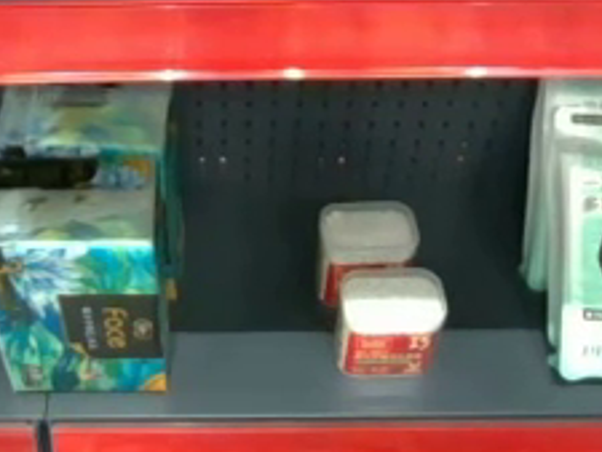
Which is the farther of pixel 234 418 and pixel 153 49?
pixel 234 418

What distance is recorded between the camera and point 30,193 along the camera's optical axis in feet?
1.975

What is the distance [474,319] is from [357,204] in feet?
0.494

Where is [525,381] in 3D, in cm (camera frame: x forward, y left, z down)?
(75.4, -18.8, 13.1)

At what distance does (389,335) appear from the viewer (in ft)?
2.322

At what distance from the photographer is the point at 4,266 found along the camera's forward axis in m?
0.588

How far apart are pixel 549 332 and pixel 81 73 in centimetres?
49.9

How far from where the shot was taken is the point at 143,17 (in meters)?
0.426

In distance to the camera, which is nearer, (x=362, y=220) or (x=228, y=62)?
(x=228, y=62)

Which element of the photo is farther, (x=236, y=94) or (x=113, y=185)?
(x=236, y=94)

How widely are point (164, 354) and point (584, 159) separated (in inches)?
15.40

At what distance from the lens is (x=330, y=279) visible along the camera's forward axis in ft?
2.505

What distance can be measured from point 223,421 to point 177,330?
10.5 centimetres

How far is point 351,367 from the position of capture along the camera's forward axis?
0.738 m

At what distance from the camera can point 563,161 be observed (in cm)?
77.1

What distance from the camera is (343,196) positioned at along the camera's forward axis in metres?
0.868

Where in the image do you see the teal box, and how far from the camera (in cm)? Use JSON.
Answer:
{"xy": [70, 284], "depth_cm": 60.7}

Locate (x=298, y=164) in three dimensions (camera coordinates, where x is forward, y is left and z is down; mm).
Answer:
(842, 4, -58)
